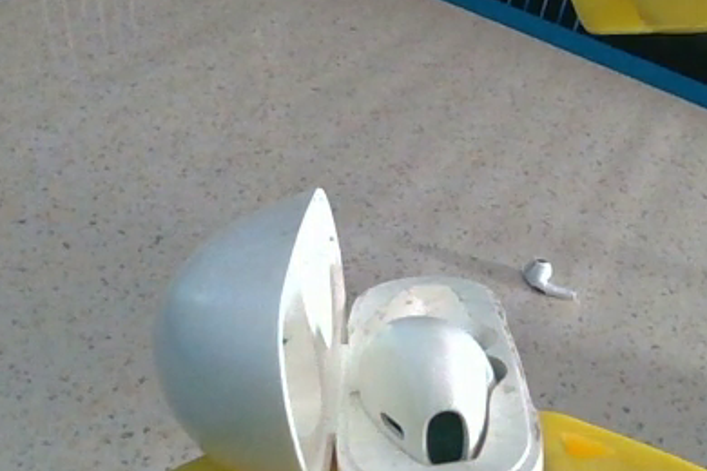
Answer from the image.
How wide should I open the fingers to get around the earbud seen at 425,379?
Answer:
1.4 cm
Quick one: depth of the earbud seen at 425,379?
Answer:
6.6 cm
